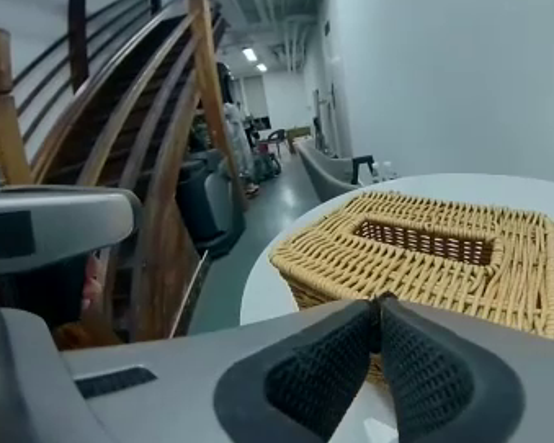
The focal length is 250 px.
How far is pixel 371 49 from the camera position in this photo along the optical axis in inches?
49.42

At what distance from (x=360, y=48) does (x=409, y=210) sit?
184.0 cm

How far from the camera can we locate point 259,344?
0.250ft

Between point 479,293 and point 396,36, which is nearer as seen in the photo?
point 479,293

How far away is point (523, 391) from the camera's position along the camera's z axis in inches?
1.35

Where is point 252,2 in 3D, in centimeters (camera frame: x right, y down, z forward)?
(-59.3, -292.4, 281.4)

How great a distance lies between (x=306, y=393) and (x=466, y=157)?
0.858m

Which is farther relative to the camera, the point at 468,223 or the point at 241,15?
the point at 241,15

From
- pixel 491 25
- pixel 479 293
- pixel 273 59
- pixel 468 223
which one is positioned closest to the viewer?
pixel 479 293

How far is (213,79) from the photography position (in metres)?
2.264

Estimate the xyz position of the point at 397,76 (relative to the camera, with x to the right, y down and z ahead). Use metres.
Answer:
(0.555, -0.725, 0.994)

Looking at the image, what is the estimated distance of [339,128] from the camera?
3.010 metres

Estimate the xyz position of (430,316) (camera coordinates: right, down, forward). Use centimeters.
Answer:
(5.3, 3.8, 7.8)

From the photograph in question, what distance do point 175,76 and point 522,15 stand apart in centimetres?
195.6

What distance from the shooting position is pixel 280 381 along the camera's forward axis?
0.217 ft

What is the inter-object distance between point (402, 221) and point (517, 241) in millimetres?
86

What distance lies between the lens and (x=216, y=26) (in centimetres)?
296.4

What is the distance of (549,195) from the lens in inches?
9.86

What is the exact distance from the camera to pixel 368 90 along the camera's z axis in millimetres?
1511

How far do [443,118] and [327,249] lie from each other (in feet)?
2.829

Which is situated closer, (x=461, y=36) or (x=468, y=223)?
(x=468, y=223)

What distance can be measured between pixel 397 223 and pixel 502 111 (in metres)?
0.592

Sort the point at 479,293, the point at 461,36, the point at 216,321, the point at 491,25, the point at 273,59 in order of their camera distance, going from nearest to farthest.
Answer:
1. the point at 479,293
2. the point at 491,25
3. the point at 461,36
4. the point at 216,321
5. the point at 273,59
